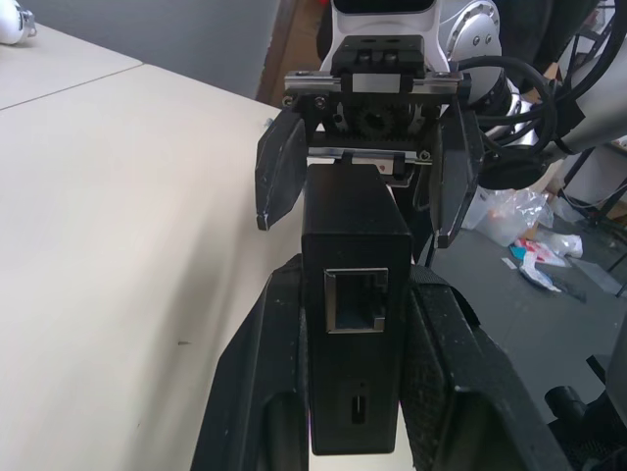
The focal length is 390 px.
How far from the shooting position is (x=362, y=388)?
0.081m

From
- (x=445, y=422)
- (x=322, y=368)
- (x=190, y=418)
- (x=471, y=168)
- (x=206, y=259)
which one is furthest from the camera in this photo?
(x=206, y=259)

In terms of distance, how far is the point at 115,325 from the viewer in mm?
193

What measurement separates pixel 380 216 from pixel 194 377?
148mm

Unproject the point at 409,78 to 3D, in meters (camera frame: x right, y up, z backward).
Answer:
(0.035, 0.059, -0.144)

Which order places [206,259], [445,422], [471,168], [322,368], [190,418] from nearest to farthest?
[445,422]
[322,368]
[471,168]
[190,418]
[206,259]

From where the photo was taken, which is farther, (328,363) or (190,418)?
(190,418)

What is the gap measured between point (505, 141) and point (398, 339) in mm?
242

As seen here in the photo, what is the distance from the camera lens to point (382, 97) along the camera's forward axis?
0.490 feet

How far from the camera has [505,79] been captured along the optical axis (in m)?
0.264

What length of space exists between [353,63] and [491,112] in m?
0.173

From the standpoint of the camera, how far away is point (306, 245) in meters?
0.073

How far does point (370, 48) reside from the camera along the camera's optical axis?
152mm

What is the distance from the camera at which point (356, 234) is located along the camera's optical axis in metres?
0.072

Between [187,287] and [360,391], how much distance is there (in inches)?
6.87

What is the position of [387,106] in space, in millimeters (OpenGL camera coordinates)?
(29, 51, -152)

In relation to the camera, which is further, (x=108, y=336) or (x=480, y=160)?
(x=108, y=336)

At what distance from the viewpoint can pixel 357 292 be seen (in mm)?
76

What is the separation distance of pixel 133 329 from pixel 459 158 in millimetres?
171

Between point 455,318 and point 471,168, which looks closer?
point 455,318

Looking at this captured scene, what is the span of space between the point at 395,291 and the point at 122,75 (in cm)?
56.5

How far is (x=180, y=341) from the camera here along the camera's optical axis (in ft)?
0.655

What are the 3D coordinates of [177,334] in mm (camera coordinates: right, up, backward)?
(-71, -51, -203)
